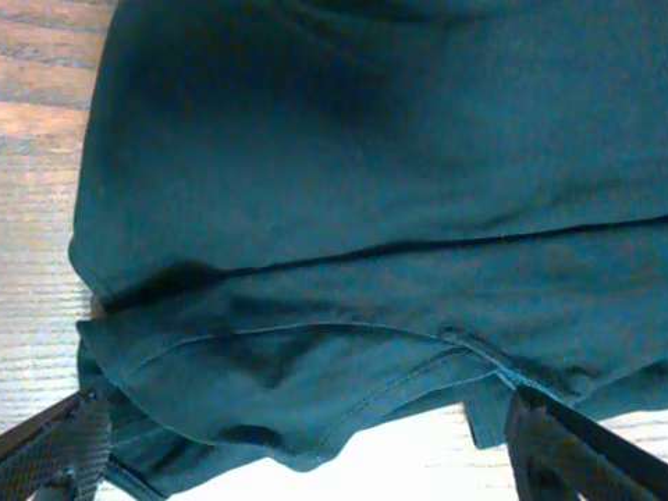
Check whether the dark garment seen at [409, 220] sits less than 6 cm away from the jaw tips. nope
